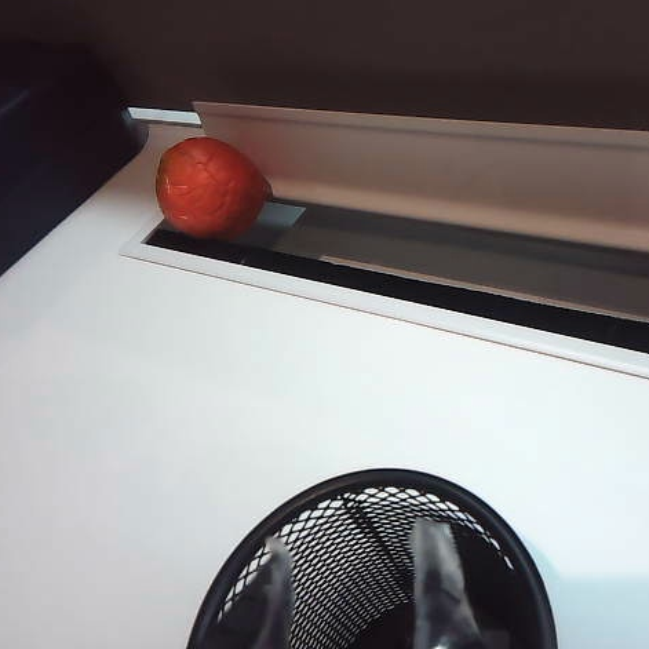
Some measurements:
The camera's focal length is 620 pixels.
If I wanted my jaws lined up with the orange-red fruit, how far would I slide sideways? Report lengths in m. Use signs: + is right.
-0.137

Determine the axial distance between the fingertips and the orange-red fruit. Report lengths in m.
0.347

